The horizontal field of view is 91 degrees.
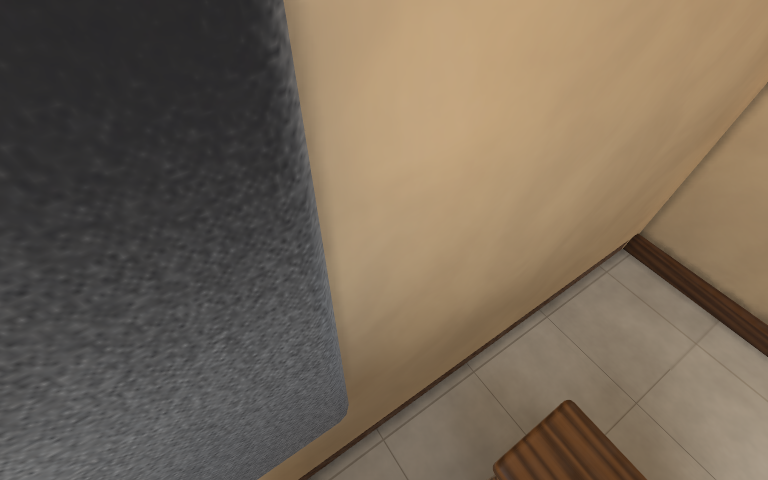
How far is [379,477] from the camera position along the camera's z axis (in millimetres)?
1465

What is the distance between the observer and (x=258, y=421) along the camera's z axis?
0.600 meters

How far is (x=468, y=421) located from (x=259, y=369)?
1362 mm

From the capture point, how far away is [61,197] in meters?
0.218

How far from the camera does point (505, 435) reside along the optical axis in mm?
1569

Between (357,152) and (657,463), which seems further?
(657,463)

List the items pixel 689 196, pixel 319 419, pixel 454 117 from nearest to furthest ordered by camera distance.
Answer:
1. pixel 454 117
2. pixel 319 419
3. pixel 689 196

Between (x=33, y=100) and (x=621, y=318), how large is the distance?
2264 mm

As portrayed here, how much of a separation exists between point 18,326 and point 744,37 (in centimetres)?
148.3

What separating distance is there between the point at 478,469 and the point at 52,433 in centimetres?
151.2

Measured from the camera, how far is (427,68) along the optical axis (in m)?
0.422

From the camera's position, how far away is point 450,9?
1.269 ft

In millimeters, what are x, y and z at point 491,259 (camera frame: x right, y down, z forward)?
(278, 50, 983)

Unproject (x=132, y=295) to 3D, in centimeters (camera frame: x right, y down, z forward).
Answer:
(-19.4, 4.3, 29.4)

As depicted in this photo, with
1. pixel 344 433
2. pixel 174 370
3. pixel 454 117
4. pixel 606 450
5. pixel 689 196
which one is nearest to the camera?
pixel 174 370

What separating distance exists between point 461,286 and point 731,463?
1.521 metres

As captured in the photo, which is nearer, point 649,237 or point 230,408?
point 230,408

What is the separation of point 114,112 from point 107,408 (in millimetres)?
307

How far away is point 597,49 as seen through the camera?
600 mm

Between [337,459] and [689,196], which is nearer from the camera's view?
[337,459]

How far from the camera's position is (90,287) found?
26.8cm

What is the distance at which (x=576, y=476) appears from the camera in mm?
1033

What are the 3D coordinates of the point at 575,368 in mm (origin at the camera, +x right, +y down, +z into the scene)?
(884, 593, 1754)
